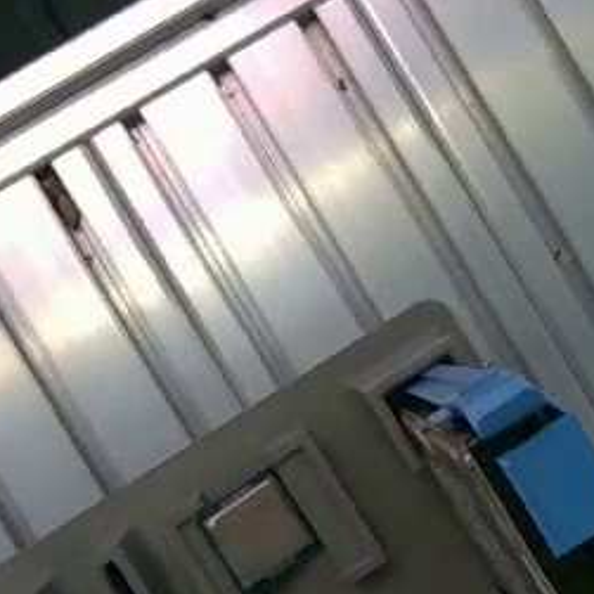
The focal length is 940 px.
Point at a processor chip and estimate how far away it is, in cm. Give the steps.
Position in the image: (249, 531)
Endpoints: (233, 494), (283, 569)
Span in the image = √((283 − 233)² + (569 − 494)²) = 90 px
Actual span ≈ 3.4 cm
Distance from the camera = focal length × actual span / span in the image = 940 × 3.4 / 90 = 35.5 cm
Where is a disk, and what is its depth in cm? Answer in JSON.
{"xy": [550, 479], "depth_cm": 21.0}
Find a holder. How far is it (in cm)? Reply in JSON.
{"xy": [379, 403], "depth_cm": 32.3}
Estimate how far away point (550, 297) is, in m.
0.371
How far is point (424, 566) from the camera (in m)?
0.359
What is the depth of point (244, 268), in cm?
36.7
